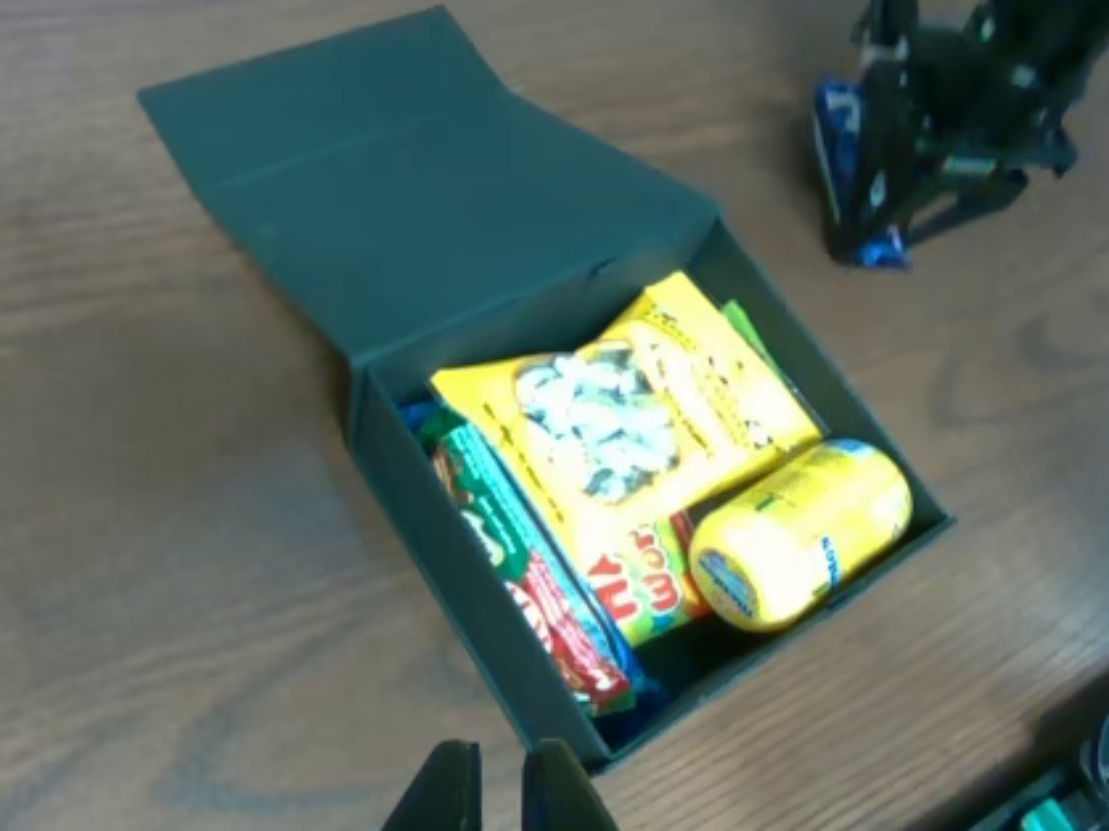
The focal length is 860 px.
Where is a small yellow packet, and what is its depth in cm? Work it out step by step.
Pixel: (639, 422)
Opposite edges: (597, 340), (672, 512)
Span in pixels = sqrt((672 - 597)^2 + (512 - 340)^2) = 188 px
Real span ≈ 9.1 cm
Distance = focal length * real span / span in pixels = 860 * 9.1 / 188 = 41.6 cm
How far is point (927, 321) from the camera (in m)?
0.520
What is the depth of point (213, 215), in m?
0.447
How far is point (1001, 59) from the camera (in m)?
0.393
